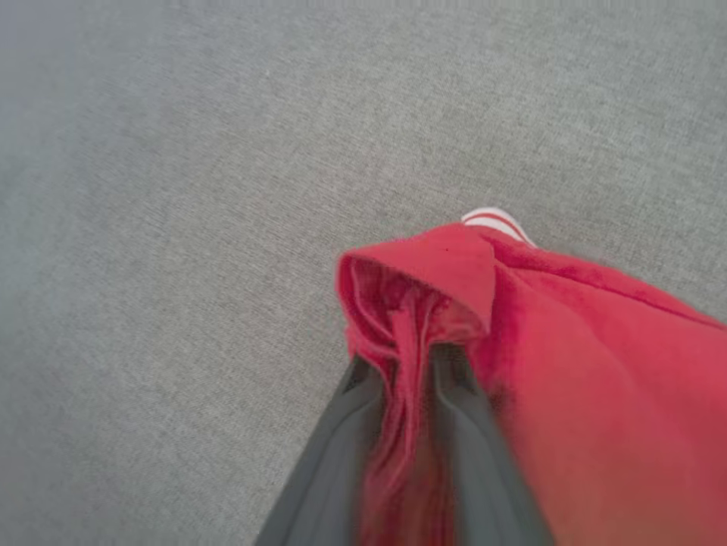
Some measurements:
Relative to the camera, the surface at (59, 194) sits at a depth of 0.228 m.
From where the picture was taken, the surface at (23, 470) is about 0.191 m away.
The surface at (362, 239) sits 0.157 m from the camera.
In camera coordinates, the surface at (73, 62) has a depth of 0.269 m.
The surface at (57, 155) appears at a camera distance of 0.239 m.
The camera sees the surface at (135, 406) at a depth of 0.172 m.
